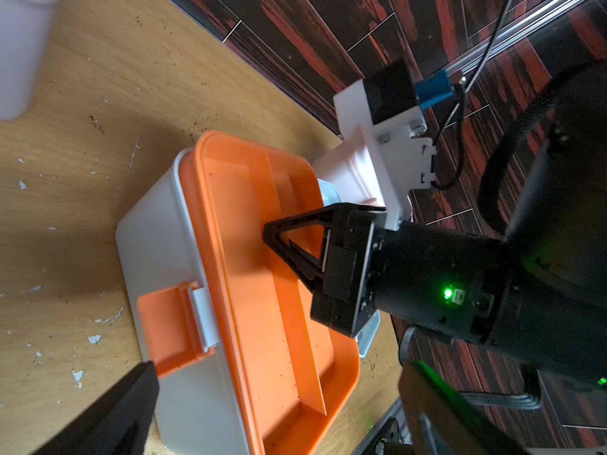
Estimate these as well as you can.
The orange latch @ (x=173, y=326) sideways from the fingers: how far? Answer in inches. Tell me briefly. For the orange latch @ (x=173, y=326): 2.1 inches left.
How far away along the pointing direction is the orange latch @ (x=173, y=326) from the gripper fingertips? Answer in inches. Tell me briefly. Approx. 1.5 inches.
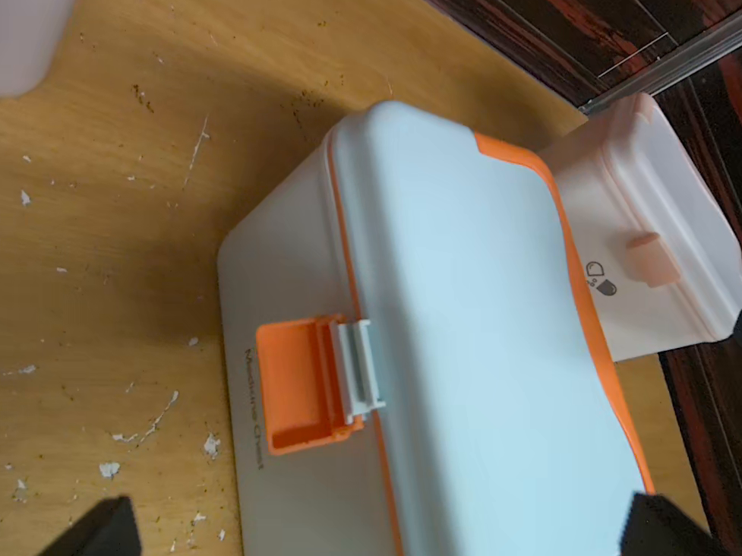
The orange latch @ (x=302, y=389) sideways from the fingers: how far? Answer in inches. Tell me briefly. For the orange latch @ (x=302, y=389): 1.0 inches left.
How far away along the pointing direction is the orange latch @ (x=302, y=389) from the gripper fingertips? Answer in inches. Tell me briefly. Approx. 3.6 inches.
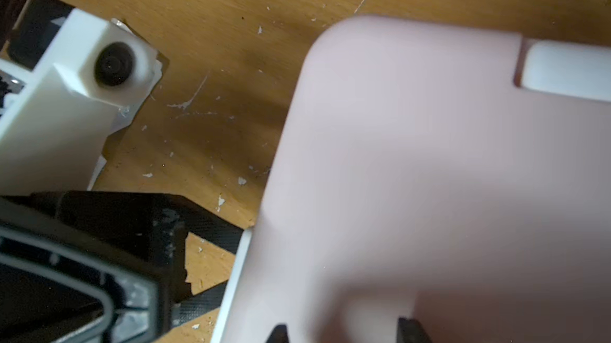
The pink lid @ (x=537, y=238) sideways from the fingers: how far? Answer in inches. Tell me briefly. For the pink lid @ (x=537, y=238): 2.0 inches right.
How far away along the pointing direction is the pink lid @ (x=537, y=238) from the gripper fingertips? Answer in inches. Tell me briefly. Approx. 0.3 inches.
